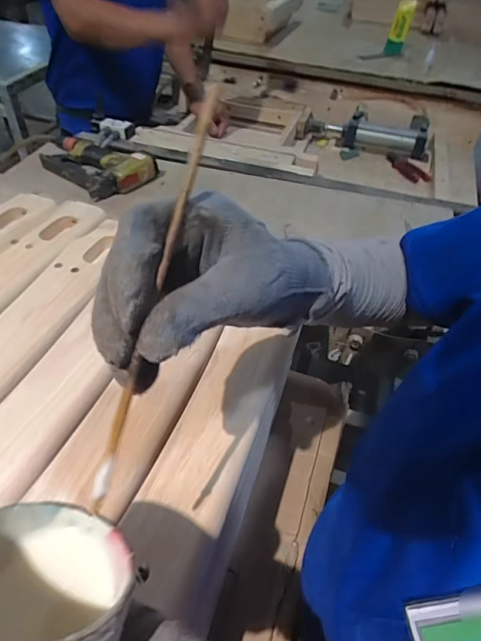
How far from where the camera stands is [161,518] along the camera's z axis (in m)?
0.30

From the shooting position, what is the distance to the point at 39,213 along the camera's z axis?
0.57 meters

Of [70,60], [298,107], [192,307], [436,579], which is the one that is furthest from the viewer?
[298,107]

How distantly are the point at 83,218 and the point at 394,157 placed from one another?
0.93 m

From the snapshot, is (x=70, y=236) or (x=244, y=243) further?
(x=70, y=236)

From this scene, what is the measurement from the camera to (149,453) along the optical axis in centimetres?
34.3

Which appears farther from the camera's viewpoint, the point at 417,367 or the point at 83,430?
the point at 83,430

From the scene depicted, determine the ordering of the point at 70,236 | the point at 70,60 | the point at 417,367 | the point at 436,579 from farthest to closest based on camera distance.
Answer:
the point at 70,60 → the point at 70,236 → the point at 417,367 → the point at 436,579

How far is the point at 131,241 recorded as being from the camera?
0.568ft

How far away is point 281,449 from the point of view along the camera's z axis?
0.57 metres

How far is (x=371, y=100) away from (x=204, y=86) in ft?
1.60

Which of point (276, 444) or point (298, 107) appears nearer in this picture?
point (276, 444)

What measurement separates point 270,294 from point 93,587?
0.530 feet

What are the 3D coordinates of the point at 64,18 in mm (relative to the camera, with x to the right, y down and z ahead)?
(-398, -684, 977)

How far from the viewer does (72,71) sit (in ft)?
3.73

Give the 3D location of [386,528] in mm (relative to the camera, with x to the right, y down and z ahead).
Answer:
(90, 129, 259)

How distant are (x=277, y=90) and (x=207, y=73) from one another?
22.7cm

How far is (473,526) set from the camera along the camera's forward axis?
0.676 ft

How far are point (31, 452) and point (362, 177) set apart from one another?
3.570ft

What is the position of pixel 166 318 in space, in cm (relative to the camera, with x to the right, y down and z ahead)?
(-3.1, -0.1, 17.5)

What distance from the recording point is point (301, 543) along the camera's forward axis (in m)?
0.49

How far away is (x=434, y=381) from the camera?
0.27 meters

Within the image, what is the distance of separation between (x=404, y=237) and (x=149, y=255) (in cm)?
26.5
